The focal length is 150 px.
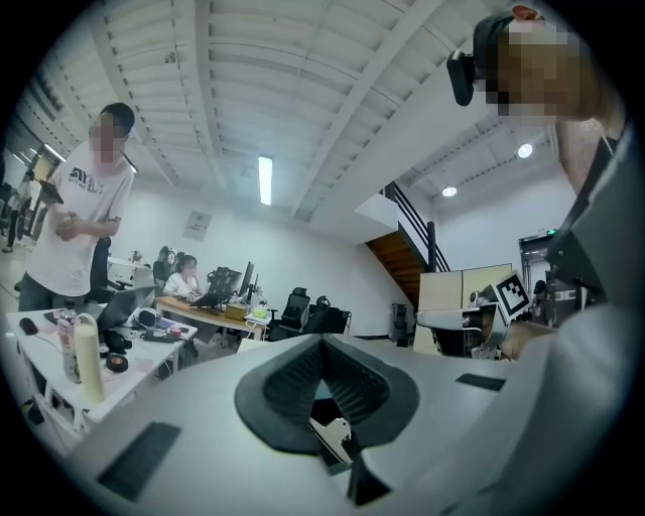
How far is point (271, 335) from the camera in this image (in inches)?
84.36

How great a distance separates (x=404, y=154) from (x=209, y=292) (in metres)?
2.69

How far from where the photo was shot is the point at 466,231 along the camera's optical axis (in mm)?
5308

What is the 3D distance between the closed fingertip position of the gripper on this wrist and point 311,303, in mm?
4231

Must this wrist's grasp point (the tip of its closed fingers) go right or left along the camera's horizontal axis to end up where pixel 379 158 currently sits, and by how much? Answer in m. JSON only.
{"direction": "right", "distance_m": 0.734}

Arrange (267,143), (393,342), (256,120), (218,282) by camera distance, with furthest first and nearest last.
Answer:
(393,342) > (267,143) > (256,120) > (218,282)

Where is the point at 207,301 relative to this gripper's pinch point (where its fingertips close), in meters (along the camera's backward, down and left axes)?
(-1.247, 0.440, 1.269)

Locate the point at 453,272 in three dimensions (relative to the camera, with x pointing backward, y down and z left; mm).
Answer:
(-2972, 398, -3024)

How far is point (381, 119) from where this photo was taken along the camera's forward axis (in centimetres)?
154.1

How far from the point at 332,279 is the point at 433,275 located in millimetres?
2813

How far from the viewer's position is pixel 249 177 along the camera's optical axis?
314.7 centimetres

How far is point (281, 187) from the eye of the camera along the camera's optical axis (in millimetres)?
3413

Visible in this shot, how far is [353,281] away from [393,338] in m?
2.66

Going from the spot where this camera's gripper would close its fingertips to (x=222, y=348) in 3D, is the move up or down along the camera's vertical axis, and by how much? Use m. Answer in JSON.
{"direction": "down", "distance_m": 1.586}

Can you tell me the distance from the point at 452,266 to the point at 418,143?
6.48 meters

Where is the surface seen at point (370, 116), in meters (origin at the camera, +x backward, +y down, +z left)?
(-1.539, -1.834, -0.595)

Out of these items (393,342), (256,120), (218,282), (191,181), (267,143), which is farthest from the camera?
(393,342)

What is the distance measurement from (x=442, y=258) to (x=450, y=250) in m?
2.18

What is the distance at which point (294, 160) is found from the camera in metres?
2.54

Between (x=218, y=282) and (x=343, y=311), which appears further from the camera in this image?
(x=343, y=311)

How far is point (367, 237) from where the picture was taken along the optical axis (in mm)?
4276

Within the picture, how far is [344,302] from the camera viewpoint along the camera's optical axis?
4.55 metres

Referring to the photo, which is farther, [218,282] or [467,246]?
[467,246]

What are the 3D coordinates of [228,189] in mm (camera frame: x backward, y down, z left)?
(-3457, -1748, 2560)

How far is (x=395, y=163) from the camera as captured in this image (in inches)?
68.88

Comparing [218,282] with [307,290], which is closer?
[218,282]

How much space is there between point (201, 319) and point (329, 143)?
2657 millimetres
